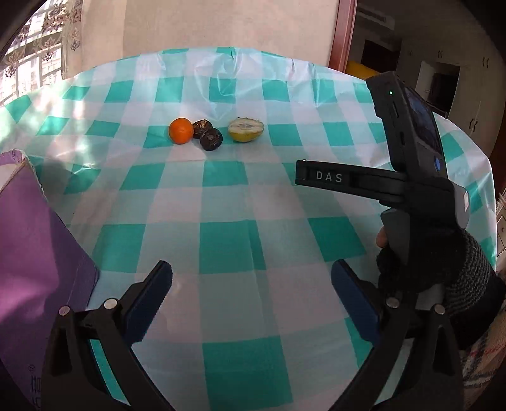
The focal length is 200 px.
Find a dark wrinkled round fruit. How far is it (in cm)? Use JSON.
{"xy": [211, 140], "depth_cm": 28.4}
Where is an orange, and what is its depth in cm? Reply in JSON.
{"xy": [180, 129], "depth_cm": 28.0}
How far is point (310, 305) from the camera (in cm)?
13.8
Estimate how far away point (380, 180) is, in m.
0.100
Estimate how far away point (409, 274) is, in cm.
10.3
